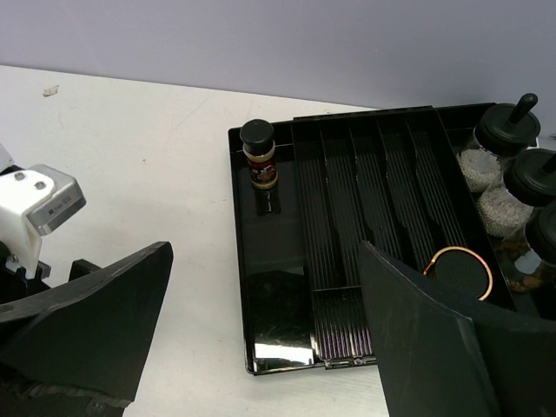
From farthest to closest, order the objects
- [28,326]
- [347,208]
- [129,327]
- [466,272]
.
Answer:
[347,208]
[466,272]
[129,327]
[28,326]

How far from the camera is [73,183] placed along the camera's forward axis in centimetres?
24.2

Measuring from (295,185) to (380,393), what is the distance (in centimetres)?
27.9

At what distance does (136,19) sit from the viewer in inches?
20.17

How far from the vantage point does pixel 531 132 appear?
1.257ft

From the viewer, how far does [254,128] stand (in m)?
0.412

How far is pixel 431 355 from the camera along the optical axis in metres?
0.081

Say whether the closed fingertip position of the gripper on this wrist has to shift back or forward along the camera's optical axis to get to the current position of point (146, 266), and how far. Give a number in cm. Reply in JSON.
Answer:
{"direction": "back", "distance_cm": 2.5}

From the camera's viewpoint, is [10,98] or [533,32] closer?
[533,32]

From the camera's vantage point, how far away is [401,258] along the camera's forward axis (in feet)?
1.373

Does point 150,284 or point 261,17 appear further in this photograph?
point 261,17

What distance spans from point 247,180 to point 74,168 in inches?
10.96

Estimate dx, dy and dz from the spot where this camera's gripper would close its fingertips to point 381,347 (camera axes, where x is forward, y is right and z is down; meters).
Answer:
(-0.030, 0.043, 0.031)

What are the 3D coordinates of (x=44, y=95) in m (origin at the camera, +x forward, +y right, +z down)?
(0.616, -0.428, -0.217)

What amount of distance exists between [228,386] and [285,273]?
5.65 inches

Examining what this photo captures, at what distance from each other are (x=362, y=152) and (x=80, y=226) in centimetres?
42.0

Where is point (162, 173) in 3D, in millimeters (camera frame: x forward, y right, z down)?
(518, -176, -62)

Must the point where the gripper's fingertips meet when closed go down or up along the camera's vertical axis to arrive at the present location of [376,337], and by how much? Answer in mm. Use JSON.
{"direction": "down", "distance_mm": 29}

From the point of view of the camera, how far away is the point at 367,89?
534 millimetres

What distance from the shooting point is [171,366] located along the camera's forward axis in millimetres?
388

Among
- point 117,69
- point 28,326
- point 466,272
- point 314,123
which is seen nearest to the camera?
point 28,326

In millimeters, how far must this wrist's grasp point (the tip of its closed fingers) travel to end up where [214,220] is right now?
335

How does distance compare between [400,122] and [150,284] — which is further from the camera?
[400,122]

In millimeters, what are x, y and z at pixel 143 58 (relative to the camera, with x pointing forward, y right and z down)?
(576, -230, -265)

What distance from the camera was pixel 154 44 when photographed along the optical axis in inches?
21.52

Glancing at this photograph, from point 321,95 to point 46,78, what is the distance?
52.1 cm

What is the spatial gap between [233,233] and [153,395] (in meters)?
0.212
